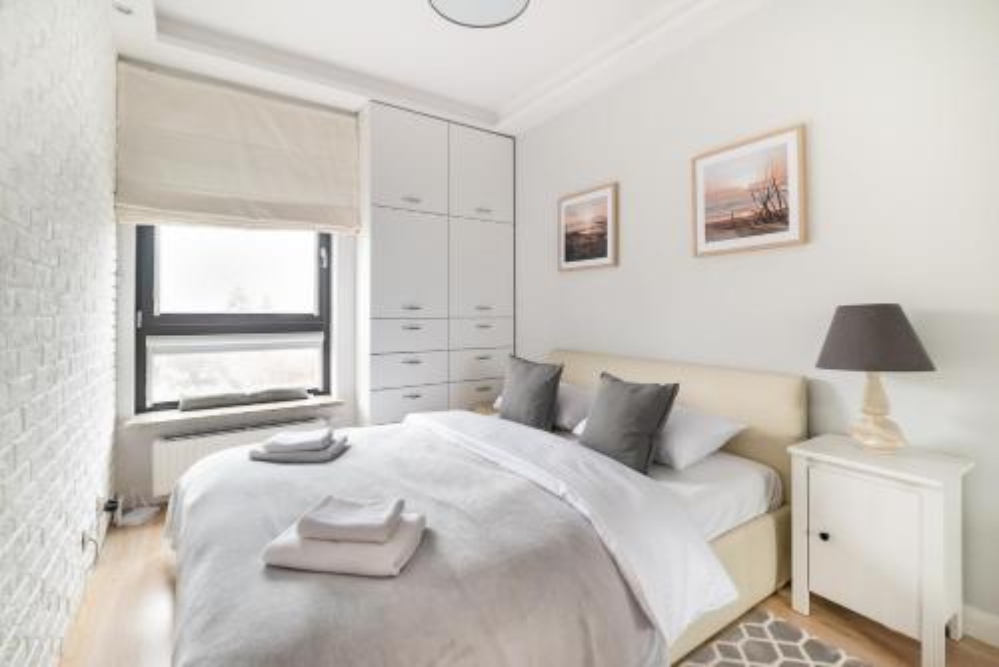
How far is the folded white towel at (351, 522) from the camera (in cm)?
128.0
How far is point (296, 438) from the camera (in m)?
2.106
